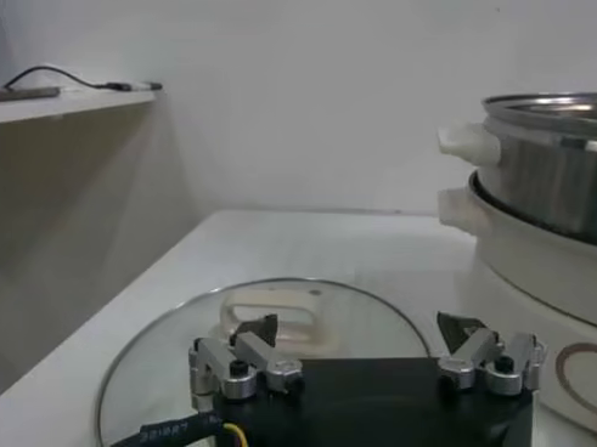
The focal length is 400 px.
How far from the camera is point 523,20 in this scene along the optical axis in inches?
21.65

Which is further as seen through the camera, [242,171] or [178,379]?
[242,171]

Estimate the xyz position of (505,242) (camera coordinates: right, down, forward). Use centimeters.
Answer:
(15.6, 1.4, 28.7)

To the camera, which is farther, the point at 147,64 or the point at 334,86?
the point at 147,64

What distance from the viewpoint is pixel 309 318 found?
13.26 inches

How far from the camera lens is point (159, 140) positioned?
74.5 cm

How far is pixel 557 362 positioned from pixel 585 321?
36 mm

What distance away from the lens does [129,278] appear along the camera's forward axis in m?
0.863

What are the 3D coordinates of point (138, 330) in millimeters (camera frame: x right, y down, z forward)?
(-163, 110, 423)

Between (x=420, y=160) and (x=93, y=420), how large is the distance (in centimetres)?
55.7

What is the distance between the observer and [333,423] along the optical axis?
0.440 ft

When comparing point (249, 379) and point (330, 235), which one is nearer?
point (249, 379)

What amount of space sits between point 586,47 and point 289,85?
451mm

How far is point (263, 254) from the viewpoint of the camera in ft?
1.868

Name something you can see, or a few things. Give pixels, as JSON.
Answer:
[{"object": "yellow-and-black cable", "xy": [195, 428]}]

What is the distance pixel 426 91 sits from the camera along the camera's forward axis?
61.6 centimetres

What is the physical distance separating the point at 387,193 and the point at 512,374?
1.830ft

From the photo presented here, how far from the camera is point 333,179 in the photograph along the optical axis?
2.300 ft
